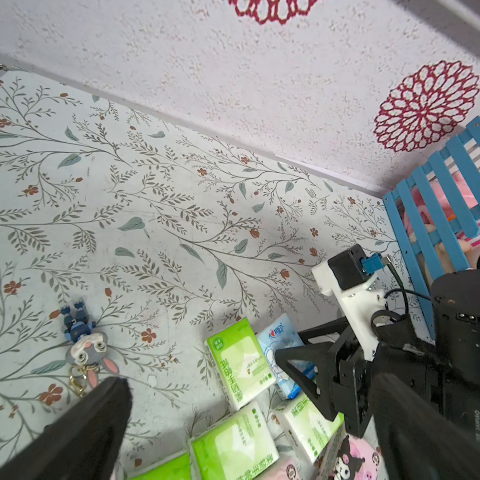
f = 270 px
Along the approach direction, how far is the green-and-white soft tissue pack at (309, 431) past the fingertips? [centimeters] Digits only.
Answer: 11.3
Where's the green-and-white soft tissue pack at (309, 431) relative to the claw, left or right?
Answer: right
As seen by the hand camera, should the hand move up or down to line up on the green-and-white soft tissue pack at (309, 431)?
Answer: down
